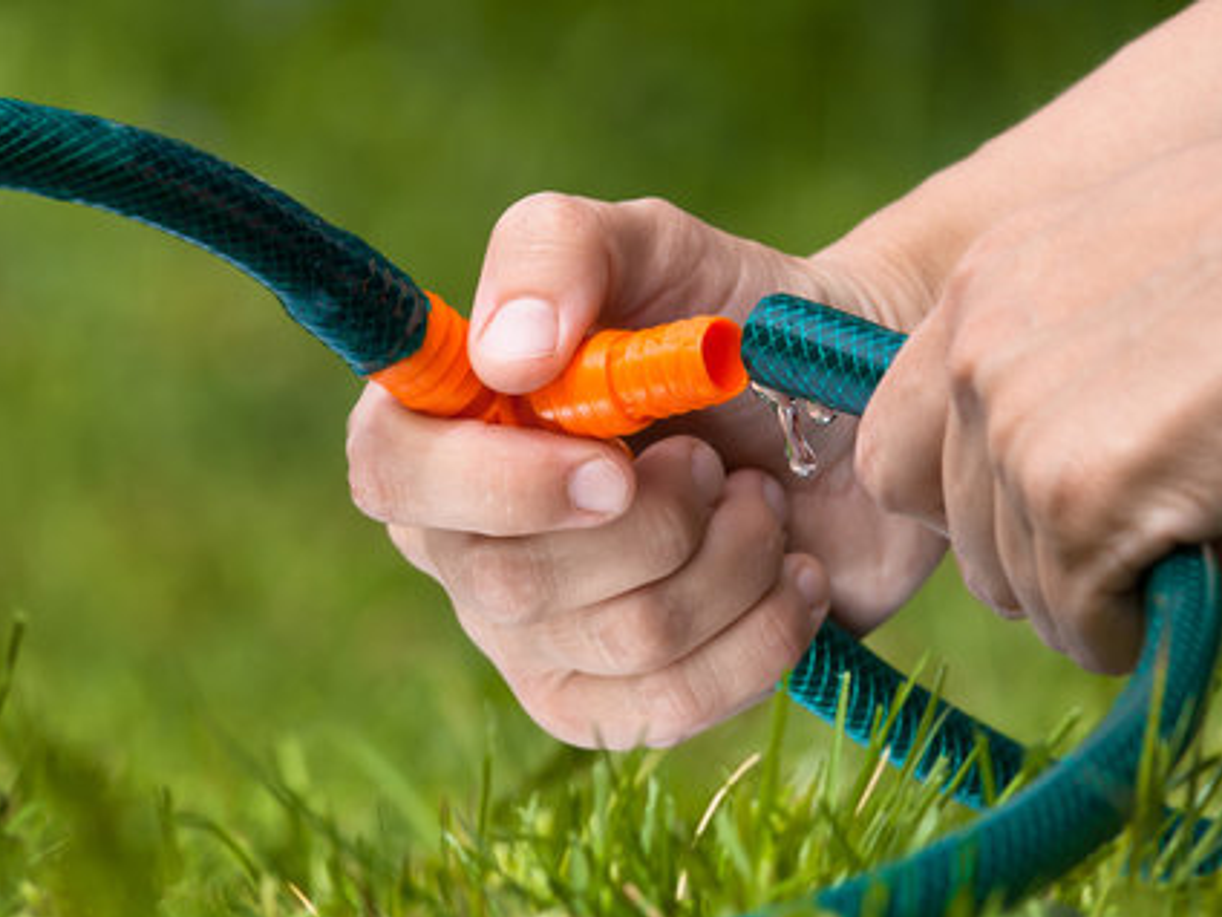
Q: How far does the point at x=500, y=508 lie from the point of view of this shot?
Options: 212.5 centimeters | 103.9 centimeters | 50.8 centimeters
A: 50.8 centimeters
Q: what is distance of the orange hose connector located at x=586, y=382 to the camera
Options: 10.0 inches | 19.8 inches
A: 19.8 inches
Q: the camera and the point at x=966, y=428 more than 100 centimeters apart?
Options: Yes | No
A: No
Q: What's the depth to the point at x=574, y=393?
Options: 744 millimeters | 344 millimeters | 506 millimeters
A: 506 millimeters
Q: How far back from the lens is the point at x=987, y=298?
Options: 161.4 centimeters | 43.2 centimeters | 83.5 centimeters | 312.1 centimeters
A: 43.2 centimeters
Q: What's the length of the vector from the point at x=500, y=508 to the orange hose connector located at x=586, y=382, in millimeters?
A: 26 millimeters.
